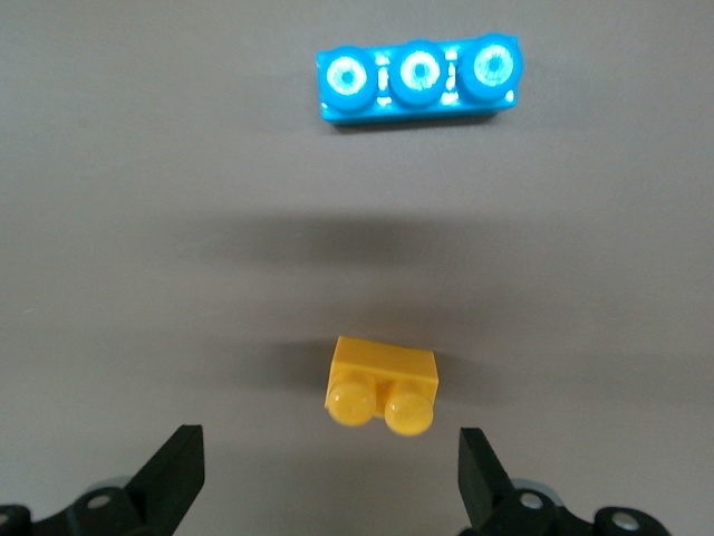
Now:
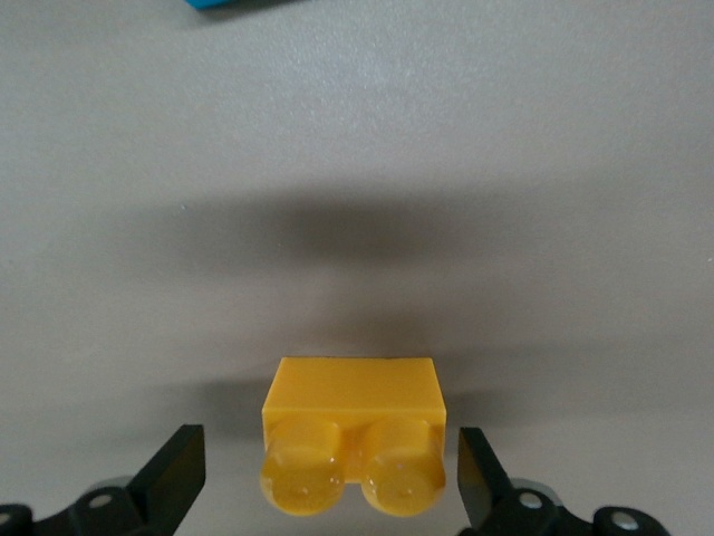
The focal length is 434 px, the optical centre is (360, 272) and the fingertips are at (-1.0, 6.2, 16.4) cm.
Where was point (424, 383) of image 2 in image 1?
[427, 364]
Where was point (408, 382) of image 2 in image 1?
[417, 362]
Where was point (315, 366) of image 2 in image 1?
[360, 344]
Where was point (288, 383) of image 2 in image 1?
[345, 351]
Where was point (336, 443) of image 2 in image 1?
[372, 388]
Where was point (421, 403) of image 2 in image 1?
[424, 374]
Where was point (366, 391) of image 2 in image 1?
[392, 363]
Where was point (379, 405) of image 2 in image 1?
[399, 372]
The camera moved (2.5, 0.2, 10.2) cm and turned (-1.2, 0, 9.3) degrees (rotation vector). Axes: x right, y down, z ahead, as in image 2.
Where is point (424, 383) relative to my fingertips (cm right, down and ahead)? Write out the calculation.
In image 1: (427, 364)
Lens distortion: small
Without the rotation = (427, 364) rotated by (1.2, 0, -9.3) degrees = (440, 343)
Disparity in y = 343 - 383 = -40 px
Pixels from centre = 343 - 272 = 71 px
Depth = (focal length * move down - pixels from centre * move ahead) / disparity = (434 * 0.2 - 71 * 10.2) / (-40) = (86.8 - 724.2) / (-40) = -637.4 / (-40) = 15.9 cm
Right of the camera = (x - centre x) * depth / focal length = (424 - 360) * 15.9 / 434 = 2.3 cm
Down from the camera = (y - centre y) * depth / focal length = (383 - 272) * 15.9 / 434 = 4.1 cm
Offset = (right, down, depth) - fingertips = (2.3, 4.1, 15.9) - (-1.0, 6.2, 16.4) = (3.3, -2.1, -0.5) cm
Between the fingers? no
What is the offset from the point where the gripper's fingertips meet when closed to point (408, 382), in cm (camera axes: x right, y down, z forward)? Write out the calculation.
In image 1: (417, 362)
Lens distortion: small
Without the rotation = (417, 362) rotated by (1.2, 0, -9.3) degrees = (430, 342)
Disparity in y = 342 - 382 = -40 px
Pixels from centre = 342 - 272 = 70 px
Depth = (focal length * move down - pixels from centre * move ahead) / disparity = (434 * 0.2 - 70 * 10.2) / (-40) = (86.8 - 714) / (-40) = -627.2 / (-40) = 15.7 cm
Right of the camera = (x - centre x) * depth / focal length = (408 - 360) * 15.7 / 434 = 1.7 cm
Down from the camera = (y - centre y) * depth / focal length = (382 - 272) * 15.7 / 434 = 4.0 cm
Offset = (right, down, depth) - fingertips = (1.7, 4.0, 15.7) - (-1.0, 6.2, 16.4) = (2.7, -2.2, -0.7) cm
Between the fingers? no
